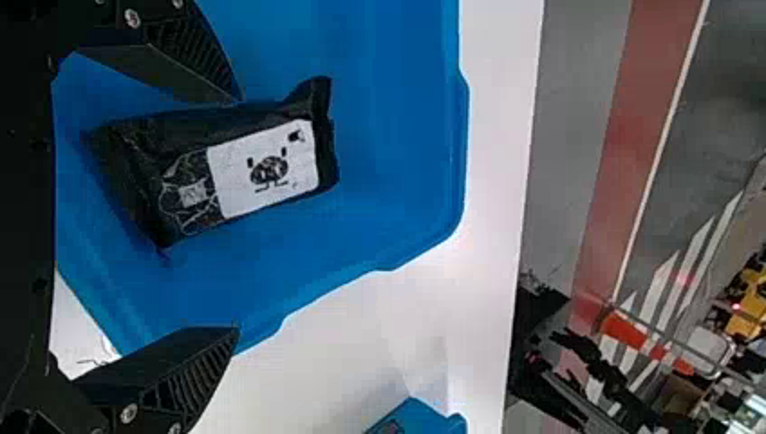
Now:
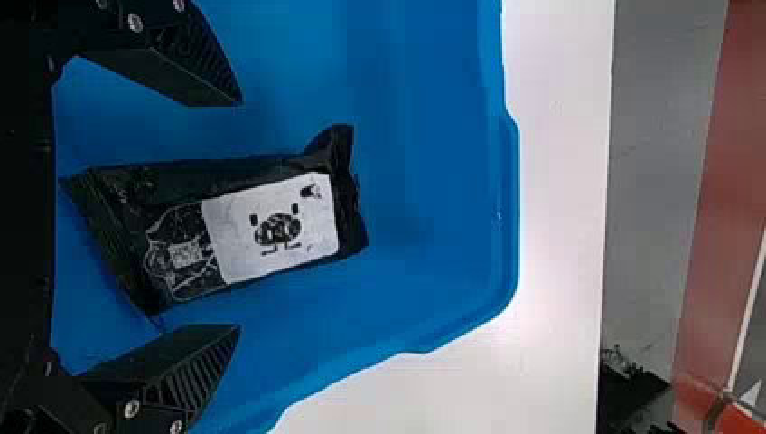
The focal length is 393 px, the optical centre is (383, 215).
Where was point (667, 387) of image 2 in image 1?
[567, 301]
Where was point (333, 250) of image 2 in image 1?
[313, 186]
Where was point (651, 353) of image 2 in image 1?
[556, 275]
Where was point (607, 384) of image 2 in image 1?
[523, 300]
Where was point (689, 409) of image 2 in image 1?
[582, 317]
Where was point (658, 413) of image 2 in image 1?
[558, 321]
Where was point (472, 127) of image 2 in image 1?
[432, 85]
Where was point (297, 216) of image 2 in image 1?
[285, 157]
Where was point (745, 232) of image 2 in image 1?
[637, 170]
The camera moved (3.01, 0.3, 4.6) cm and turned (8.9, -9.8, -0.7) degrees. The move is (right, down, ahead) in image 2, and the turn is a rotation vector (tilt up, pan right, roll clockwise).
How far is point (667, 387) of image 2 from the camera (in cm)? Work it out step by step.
Same point in image 1: (567, 301)
Lens distortion: small
Corrected for the turn = (567, 301) rotated by (-8.9, 9.8, 0.7) degrees = (668, 384)
Shift in y = 384 - 387 = -3 px, too small to triangulate
Depth by eye ≈ 166.8 cm
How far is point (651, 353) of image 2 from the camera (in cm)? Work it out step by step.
Same point in image 1: (556, 275)
Lens distortion: small
Corrected for the turn = (556, 275) rotated by (-8.9, 9.8, 0.7) degrees = (652, 352)
Shift in x = 652 - 651 = 1 px, too small to triangulate
Depth by eye ≈ 222.7 cm
